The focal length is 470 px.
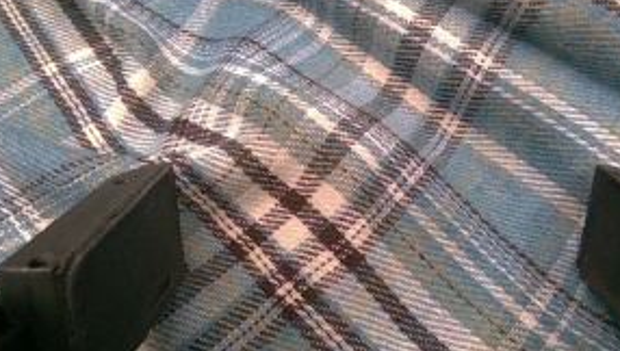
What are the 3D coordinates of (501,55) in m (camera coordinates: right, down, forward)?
(0.042, -0.026, 0.099)

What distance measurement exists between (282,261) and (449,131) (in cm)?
4.7

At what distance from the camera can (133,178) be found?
0.261 ft

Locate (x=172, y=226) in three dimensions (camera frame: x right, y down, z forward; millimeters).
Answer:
(-23, 9, 83)

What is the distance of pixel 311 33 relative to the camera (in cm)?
11.7

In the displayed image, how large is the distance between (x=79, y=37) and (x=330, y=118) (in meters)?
0.071

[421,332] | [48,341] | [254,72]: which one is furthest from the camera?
[254,72]

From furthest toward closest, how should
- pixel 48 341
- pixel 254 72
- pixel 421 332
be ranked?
1. pixel 254 72
2. pixel 421 332
3. pixel 48 341

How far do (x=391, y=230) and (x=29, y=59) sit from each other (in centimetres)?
10.1

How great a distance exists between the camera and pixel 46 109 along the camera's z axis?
116mm

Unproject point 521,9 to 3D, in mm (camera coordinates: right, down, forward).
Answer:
(45, -35, 96)

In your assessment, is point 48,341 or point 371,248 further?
point 371,248

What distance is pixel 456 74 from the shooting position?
4.00 inches

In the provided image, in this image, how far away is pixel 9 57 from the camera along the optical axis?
124mm

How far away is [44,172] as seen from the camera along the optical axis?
0.106 m

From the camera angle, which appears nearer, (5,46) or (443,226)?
(443,226)

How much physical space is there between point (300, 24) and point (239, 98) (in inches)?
1.01

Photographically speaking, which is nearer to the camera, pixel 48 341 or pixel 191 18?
pixel 48 341

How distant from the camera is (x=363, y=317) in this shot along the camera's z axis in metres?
0.088

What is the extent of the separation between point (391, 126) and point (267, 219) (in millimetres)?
35

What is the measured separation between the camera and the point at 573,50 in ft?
0.309

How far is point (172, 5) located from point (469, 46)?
78 millimetres

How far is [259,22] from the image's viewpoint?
4.74 inches
